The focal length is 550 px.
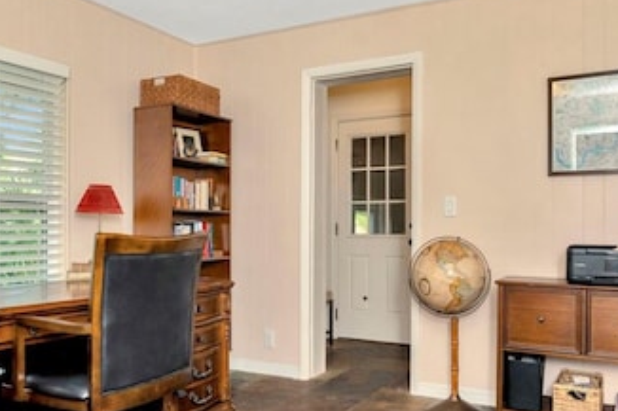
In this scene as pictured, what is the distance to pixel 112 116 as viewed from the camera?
3.55 meters

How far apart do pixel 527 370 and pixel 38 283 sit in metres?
2.61

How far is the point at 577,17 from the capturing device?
294 cm

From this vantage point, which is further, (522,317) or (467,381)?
(467,381)

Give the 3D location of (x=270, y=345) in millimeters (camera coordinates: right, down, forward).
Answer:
(-267, 998, 3851)

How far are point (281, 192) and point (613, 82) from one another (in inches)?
84.1

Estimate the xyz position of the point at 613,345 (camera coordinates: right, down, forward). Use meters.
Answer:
(1.42, 0.66, 2.45)

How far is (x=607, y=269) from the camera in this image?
250cm

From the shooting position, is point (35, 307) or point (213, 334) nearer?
point (35, 307)

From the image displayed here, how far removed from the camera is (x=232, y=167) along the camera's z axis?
405 cm

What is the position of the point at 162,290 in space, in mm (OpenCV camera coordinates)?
(-551, 326, 2092)

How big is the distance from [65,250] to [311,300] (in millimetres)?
1567

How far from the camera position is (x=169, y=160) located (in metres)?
3.50

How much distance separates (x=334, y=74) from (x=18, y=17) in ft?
6.05

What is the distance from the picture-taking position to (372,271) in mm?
4934

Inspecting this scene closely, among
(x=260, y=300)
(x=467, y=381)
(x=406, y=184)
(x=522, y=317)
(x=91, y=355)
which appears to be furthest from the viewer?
(x=406, y=184)

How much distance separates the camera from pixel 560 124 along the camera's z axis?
2938 millimetres

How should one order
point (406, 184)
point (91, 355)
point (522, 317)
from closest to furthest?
point (91, 355)
point (522, 317)
point (406, 184)

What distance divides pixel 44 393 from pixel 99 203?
4.48ft

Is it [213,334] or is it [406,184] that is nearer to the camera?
[213,334]

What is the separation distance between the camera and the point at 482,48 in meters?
3.20

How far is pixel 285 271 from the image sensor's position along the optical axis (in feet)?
12.5

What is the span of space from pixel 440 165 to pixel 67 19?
235 cm
